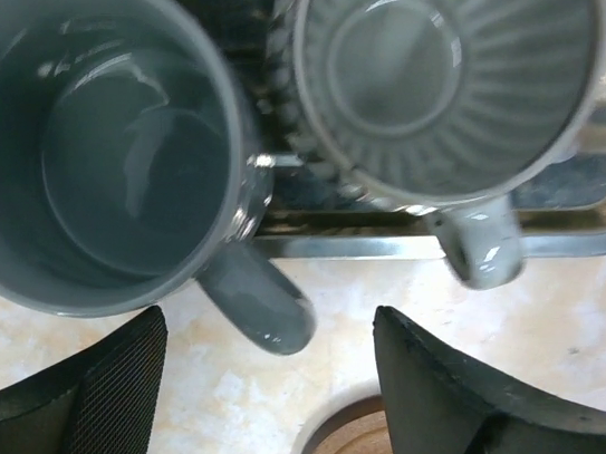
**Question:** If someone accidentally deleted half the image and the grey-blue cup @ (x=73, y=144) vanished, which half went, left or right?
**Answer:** Left.

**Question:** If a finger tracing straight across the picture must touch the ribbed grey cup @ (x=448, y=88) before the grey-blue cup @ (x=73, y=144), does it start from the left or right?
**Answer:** Right.

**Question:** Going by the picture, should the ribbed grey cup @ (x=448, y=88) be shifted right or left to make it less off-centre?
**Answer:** Left.

